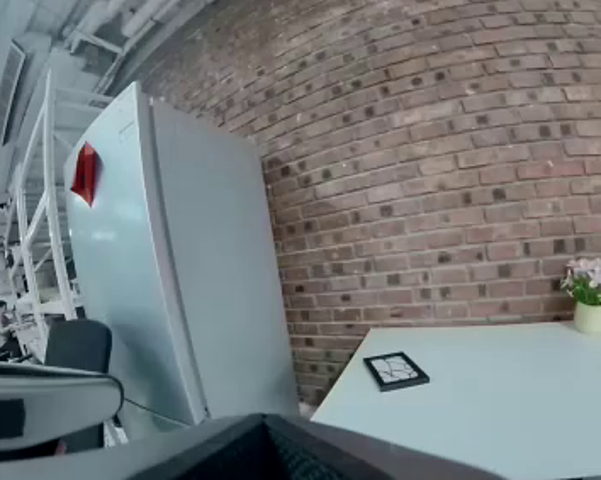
Depth-wise, the point at 112,351 or the point at 272,250: which comes first?
=> point at 112,351
Calculate the distance from the point at 340,138 to the point at 168,66. (in cm) Leave out the unit.
=> 120.2
Next, the distance between the point at 112,351 and the point at 274,348. (in cm) Leave out the unit.
=> 53.6
